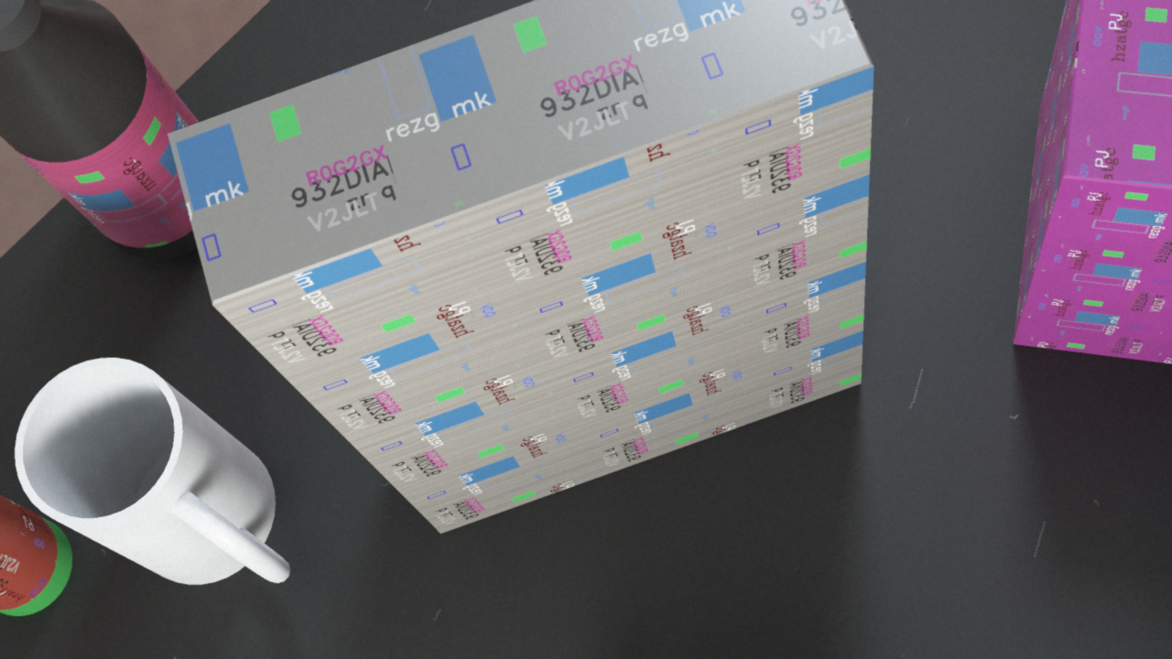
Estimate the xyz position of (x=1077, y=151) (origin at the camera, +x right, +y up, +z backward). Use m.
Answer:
(0.160, 0.058, -0.555)

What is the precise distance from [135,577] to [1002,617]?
1.189 feet

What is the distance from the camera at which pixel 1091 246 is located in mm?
601

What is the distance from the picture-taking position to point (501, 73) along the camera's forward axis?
46.6 cm

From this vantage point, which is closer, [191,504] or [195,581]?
[191,504]

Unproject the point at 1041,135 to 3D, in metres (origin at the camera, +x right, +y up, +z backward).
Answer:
(0.188, 0.080, -0.701)

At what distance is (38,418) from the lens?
2.117 ft

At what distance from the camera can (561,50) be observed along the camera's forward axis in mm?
466

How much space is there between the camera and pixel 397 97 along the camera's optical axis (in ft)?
1.54

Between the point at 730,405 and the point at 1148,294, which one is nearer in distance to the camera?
the point at 1148,294

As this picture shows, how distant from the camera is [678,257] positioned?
0.53 meters

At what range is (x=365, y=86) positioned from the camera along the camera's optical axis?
471mm

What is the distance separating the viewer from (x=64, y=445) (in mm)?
669

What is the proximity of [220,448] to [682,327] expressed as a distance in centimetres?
20.2

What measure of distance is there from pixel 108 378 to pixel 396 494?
135 mm

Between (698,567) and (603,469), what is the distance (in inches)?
2.20

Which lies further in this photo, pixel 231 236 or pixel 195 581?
pixel 195 581
